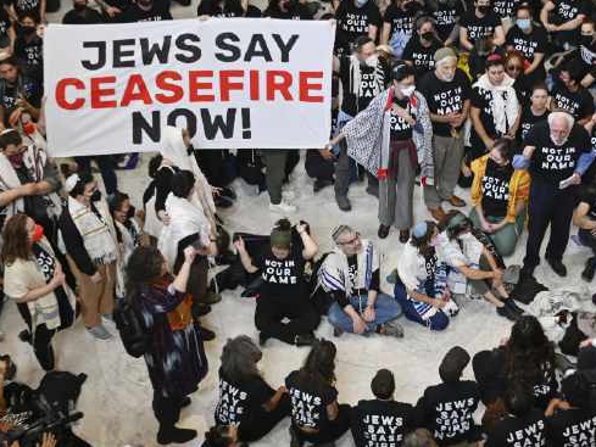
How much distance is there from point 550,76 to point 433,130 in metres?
1.53

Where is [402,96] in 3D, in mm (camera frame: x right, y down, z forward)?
(935, -1115, 10828)

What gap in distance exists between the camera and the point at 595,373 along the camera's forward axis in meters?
8.75

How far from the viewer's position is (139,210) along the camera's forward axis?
11045mm

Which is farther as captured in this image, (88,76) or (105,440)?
(88,76)

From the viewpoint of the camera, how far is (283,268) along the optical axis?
961 centimetres

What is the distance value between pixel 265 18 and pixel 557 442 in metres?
4.99

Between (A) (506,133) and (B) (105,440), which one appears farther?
(A) (506,133)

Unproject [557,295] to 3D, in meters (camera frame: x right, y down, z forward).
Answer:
(2.31, 0.64, 10.70)

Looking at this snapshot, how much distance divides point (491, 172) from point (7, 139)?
4.06 metres

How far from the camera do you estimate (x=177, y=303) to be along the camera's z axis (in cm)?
885

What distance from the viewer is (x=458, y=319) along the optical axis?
1042 centimetres

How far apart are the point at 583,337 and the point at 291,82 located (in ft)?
11.6

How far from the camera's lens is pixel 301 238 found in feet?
32.0

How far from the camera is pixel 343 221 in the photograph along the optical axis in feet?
38.6

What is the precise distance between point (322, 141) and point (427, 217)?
50.6 inches

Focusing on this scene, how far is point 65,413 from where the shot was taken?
27.9ft

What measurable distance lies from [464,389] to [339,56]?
5065 mm

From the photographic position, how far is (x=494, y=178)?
10581 mm

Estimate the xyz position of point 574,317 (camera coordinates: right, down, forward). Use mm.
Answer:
(2265, 767, 9812)
